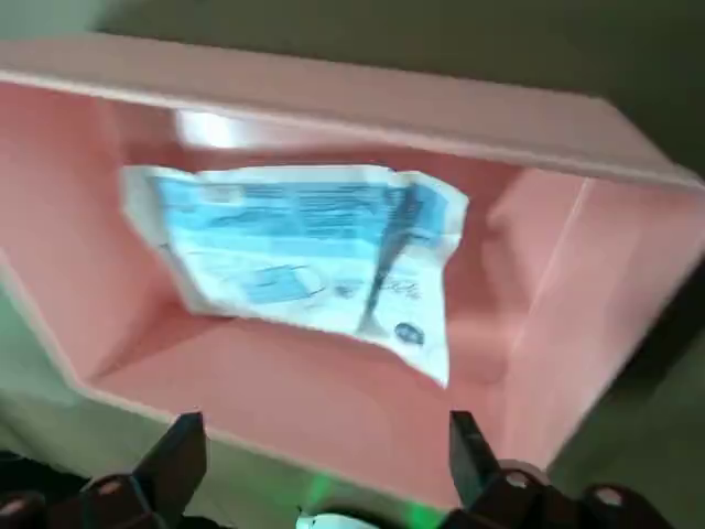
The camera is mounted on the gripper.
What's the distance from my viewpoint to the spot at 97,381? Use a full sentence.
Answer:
The depth of the spot at 97,381 is 326 mm.
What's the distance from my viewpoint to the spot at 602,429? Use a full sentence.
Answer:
The depth of the spot at 602,429 is 329 mm.
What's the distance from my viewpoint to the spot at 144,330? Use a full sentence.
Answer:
The depth of the spot at 144,330 is 362 mm.
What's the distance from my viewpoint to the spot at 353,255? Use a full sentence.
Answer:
The depth of the spot at 353,255 is 260 mm.
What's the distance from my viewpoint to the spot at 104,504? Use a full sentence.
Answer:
The depth of the spot at 104,504 is 91 mm.
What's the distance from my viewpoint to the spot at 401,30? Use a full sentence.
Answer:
The depth of the spot at 401,30 is 201 mm.
